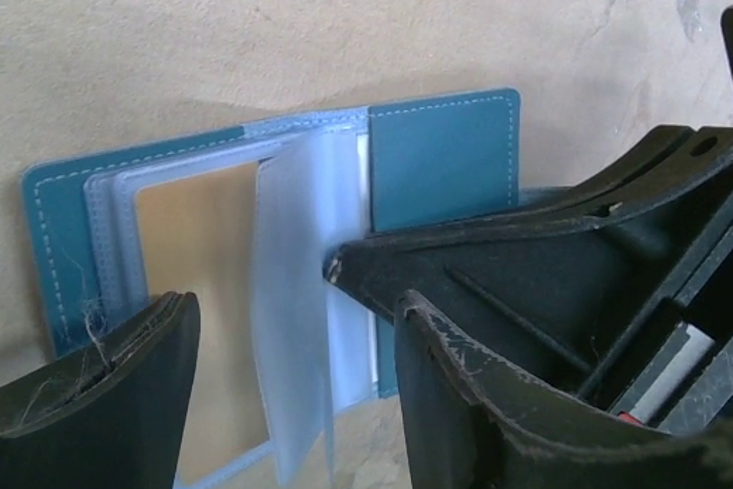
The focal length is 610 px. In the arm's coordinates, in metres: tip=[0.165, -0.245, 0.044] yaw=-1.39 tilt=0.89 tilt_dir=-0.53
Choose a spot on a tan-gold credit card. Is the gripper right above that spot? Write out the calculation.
Tan-gold credit card: at (194, 209)
Where the gripper would land: (224, 270)
Error right in the picture ~ -0.009 m
Error up in the picture ~ 0.019 m
Picture right, in the arm's axes = (cos(yaw), sin(yaw)) = (cos(-1.39), sin(-1.39)) = (0.180, -0.984)
Picture up, in the arm's axes = (-sin(yaw), cos(yaw)) = (0.984, 0.180)
Move = error right * picture right + error up * picture up = -0.009 * (0.180, -0.984) + 0.019 * (0.984, 0.180) = (0.017, 0.012) m
New position = tip + move = (0.165, -0.245) + (0.017, 0.012) = (0.182, -0.233) m
Distance to move = sqrt(0.017**2 + 0.012**2) = 0.021 m
Lined up (within 0.02 m)? 0.021 >= 0.02, so no
